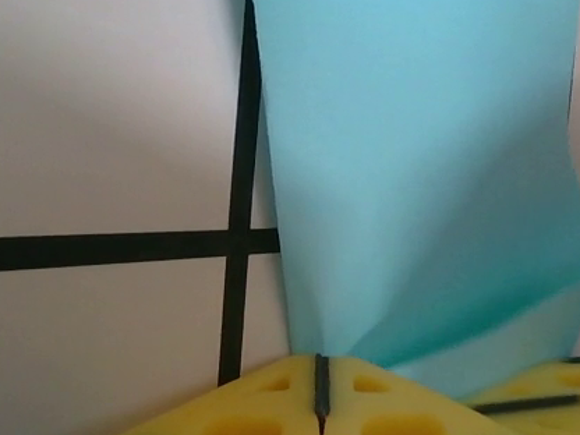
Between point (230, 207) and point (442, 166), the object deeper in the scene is point (442, 166).
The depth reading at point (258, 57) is 82 millimeters.
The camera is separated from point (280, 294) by 91 millimeters.
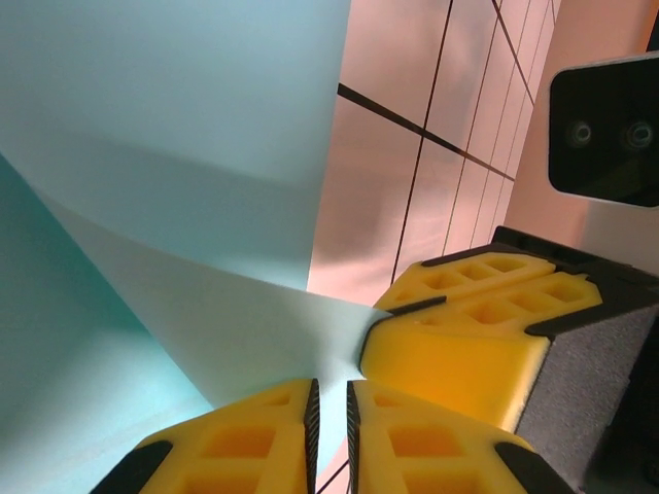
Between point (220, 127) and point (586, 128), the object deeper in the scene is point (586, 128).
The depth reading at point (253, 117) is 111 millimeters.
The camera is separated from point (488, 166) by 389 millimeters.
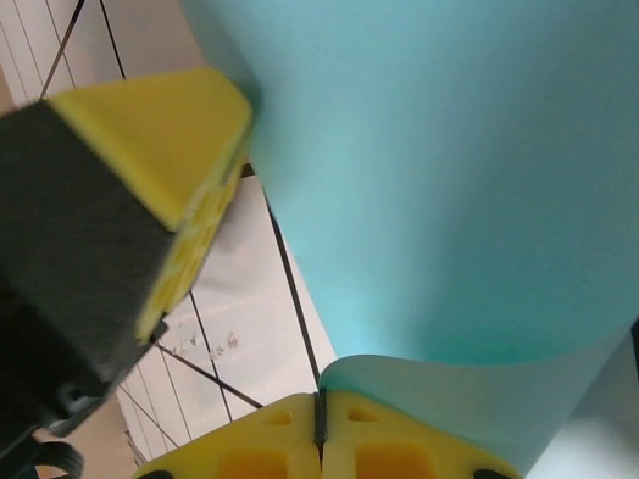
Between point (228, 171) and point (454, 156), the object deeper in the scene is point (228, 171).
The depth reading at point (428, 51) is 87 millimeters.
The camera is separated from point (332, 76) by 109 millimeters.
